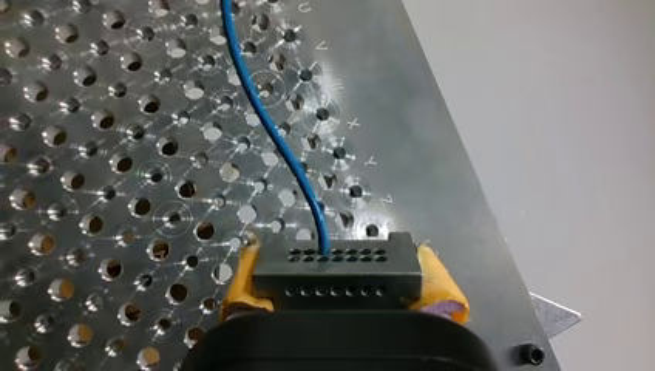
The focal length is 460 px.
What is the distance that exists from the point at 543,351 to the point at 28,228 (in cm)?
23.5

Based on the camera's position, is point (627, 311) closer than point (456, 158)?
No

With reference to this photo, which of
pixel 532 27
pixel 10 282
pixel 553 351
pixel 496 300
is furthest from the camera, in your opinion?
pixel 532 27

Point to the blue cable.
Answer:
(277, 138)

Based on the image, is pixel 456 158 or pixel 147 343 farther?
pixel 456 158

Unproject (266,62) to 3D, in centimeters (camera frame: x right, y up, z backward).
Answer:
(-2.9, 6.3, -21.6)

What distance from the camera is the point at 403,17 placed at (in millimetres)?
235

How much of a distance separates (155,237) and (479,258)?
152 millimetres

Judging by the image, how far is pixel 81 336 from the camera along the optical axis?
0.188 meters

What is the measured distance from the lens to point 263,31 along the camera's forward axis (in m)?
0.218

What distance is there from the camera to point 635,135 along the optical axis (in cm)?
27.9

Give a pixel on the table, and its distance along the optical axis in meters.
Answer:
(93,155), 0.196 meters

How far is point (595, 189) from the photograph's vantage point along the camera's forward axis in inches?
10.51

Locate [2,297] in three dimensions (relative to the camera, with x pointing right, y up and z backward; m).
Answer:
(-0.129, -0.039, -0.183)

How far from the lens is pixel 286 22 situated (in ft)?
0.725

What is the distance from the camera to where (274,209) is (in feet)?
0.688

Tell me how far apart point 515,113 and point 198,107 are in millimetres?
171

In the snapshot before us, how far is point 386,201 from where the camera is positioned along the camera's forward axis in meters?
0.222

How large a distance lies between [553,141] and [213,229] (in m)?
0.194
